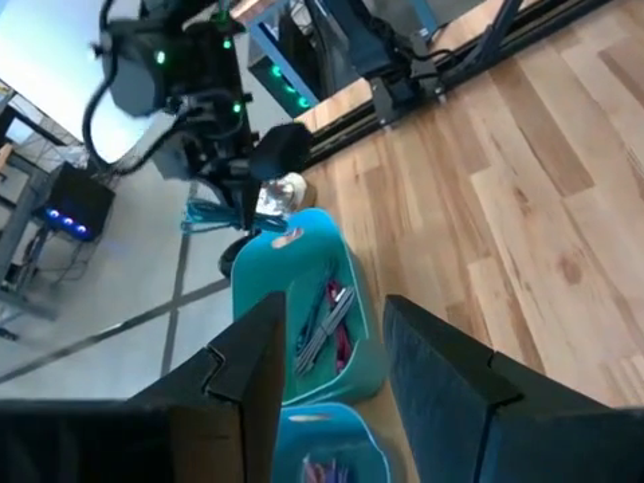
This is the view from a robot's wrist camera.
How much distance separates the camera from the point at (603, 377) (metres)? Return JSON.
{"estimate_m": 0.457}
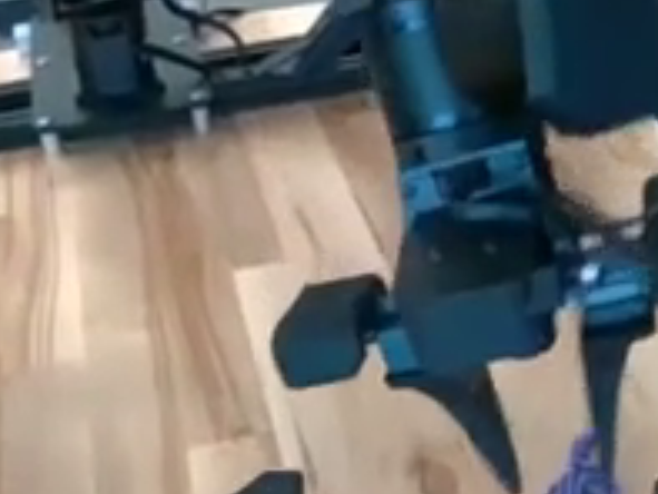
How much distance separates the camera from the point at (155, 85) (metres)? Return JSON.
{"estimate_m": 0.823}
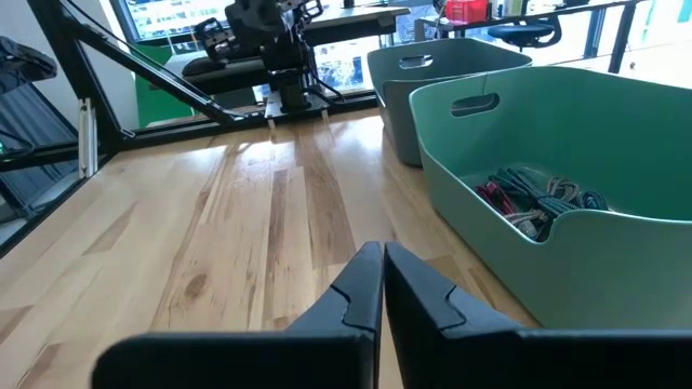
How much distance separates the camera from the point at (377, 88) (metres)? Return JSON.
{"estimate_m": 0.615}
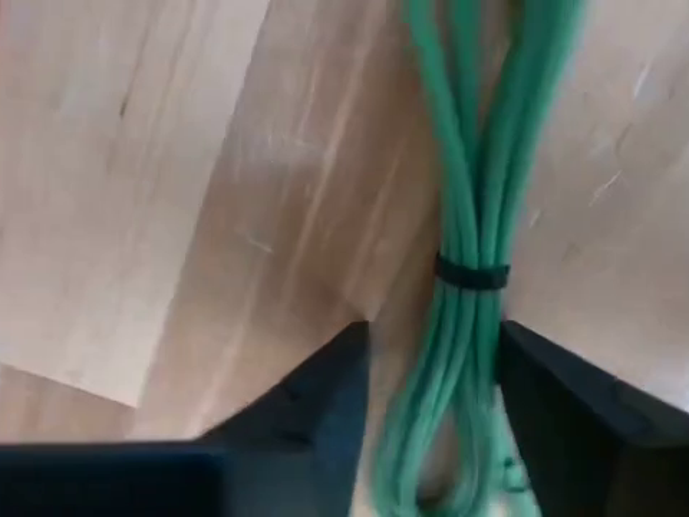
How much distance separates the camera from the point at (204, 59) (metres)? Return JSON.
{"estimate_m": 0.091}
